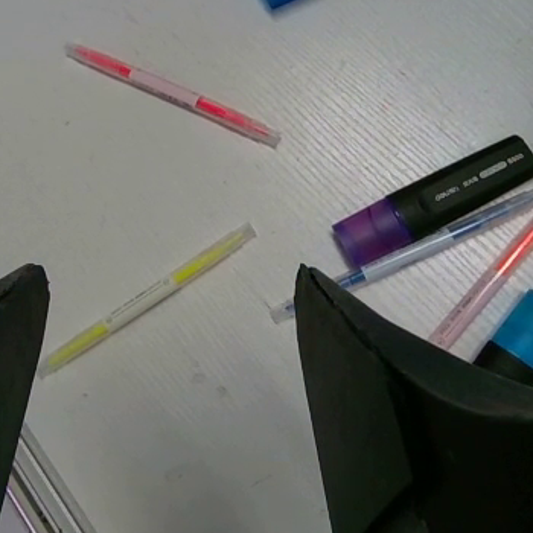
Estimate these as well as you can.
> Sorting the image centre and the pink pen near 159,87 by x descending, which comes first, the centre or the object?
The centre.
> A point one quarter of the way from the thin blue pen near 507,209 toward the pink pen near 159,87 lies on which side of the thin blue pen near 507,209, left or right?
Left.
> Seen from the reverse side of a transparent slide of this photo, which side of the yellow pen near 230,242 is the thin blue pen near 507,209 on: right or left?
Left.
